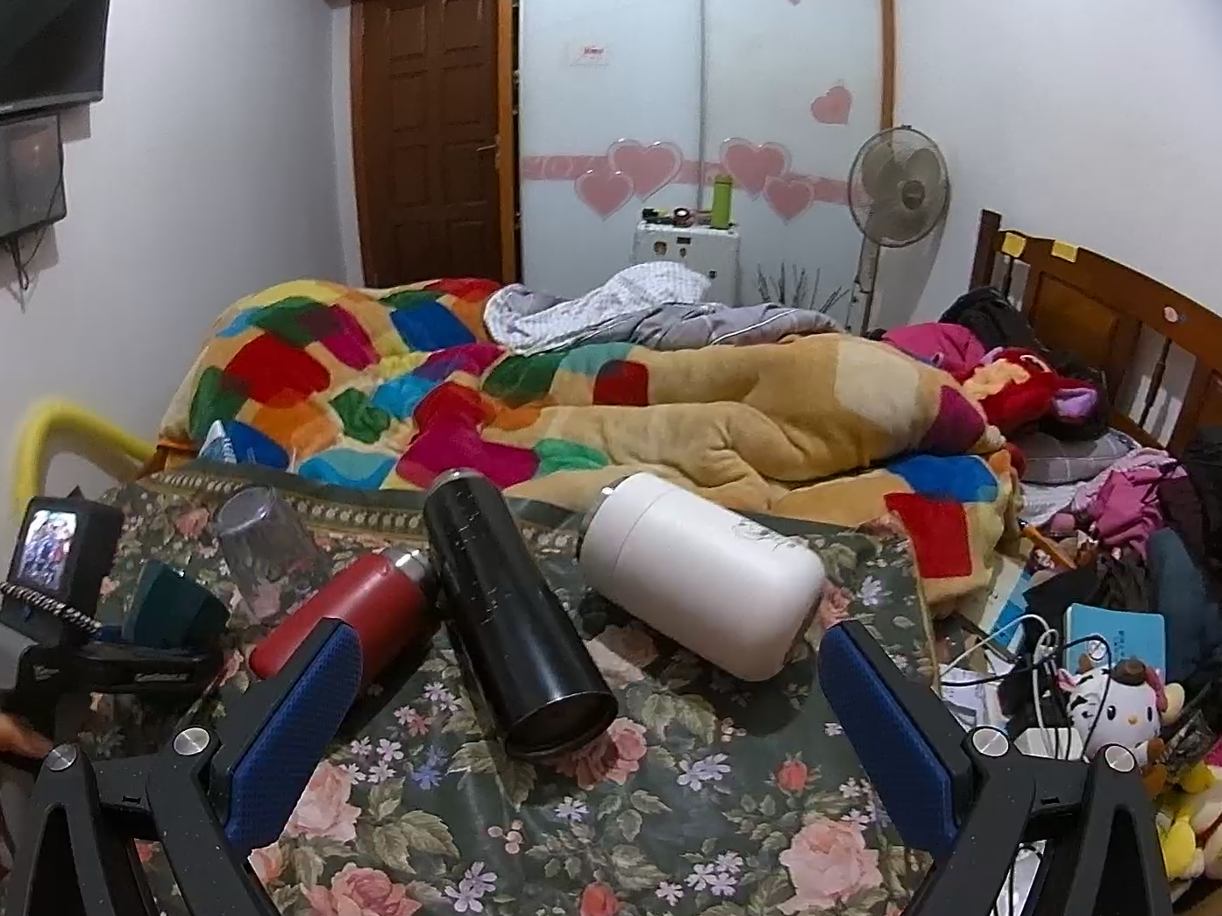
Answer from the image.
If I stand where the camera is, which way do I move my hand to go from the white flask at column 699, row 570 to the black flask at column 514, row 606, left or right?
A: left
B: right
A: left
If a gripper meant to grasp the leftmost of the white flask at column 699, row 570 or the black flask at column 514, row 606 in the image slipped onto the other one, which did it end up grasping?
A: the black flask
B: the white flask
B: the white flask
